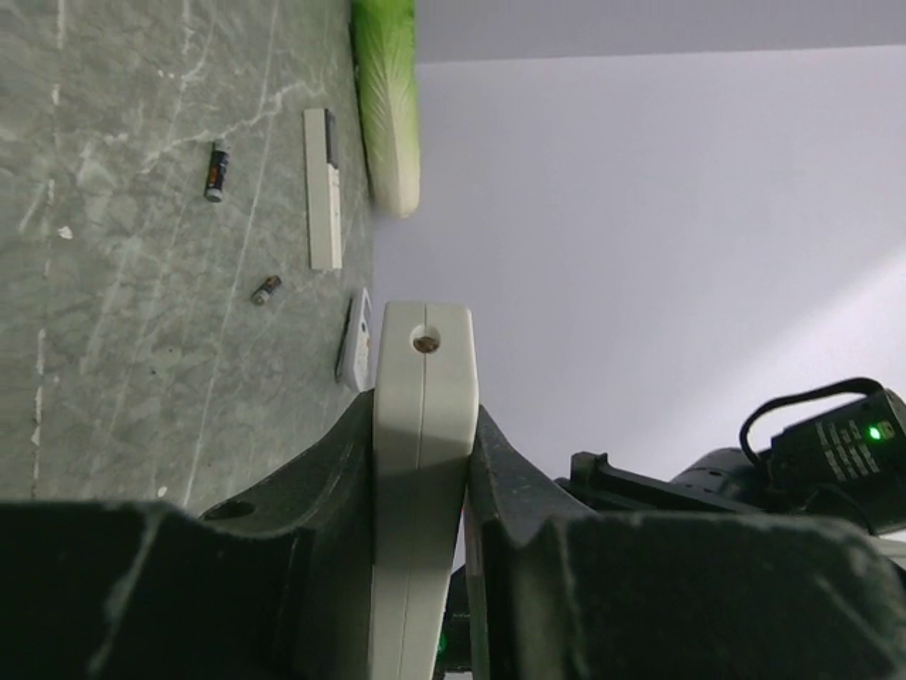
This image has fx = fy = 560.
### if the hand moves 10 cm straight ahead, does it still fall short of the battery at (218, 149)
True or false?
true

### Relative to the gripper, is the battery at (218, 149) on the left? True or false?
true

